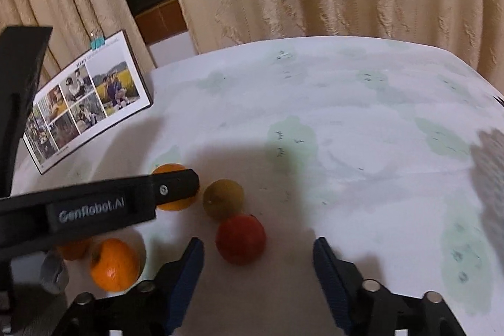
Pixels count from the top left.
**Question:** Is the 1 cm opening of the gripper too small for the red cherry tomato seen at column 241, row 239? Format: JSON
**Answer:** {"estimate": true}

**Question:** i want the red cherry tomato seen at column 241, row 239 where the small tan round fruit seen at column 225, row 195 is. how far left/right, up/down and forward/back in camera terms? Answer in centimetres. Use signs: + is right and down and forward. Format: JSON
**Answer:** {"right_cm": -1.2, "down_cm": -2.3, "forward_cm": 2.2}

